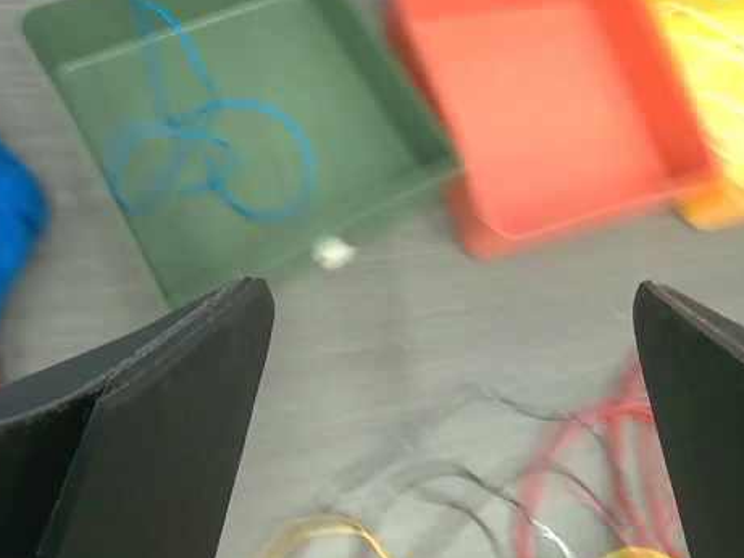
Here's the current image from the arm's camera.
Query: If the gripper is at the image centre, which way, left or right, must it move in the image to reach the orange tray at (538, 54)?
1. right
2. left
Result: 1. right
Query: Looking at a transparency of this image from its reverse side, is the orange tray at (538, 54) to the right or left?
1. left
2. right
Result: 1. left
